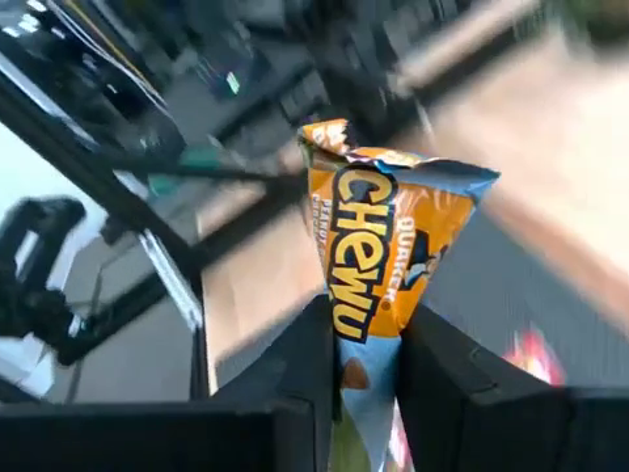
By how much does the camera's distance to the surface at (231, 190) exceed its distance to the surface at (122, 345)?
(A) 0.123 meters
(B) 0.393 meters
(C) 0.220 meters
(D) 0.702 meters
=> A
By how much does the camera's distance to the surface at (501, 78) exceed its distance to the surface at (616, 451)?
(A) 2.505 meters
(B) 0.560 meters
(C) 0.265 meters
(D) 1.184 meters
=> B
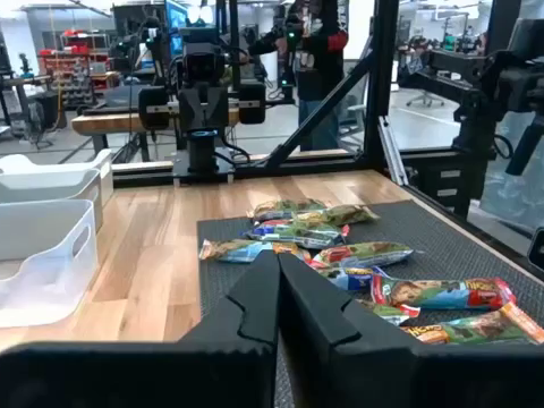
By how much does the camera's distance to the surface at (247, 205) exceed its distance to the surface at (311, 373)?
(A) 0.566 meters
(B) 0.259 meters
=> A
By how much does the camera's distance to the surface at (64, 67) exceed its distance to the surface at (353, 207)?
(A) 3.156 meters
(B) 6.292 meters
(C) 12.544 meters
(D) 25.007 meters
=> A
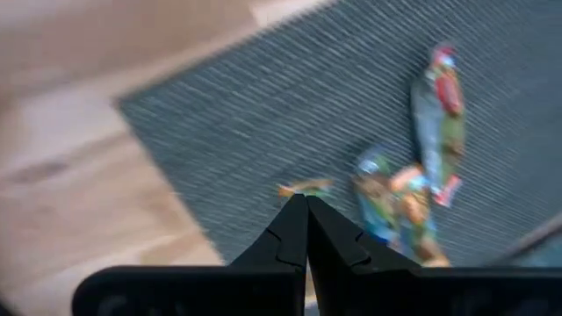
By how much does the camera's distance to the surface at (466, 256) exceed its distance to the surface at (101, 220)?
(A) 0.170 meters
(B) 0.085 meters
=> A
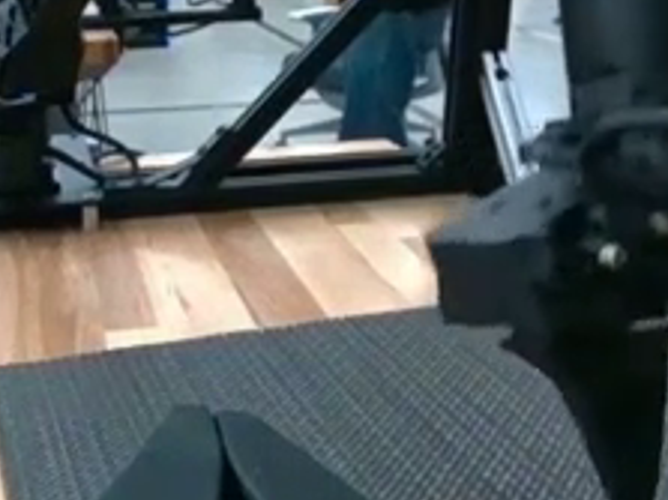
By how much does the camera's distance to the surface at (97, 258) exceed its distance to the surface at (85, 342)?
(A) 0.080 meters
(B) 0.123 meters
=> B
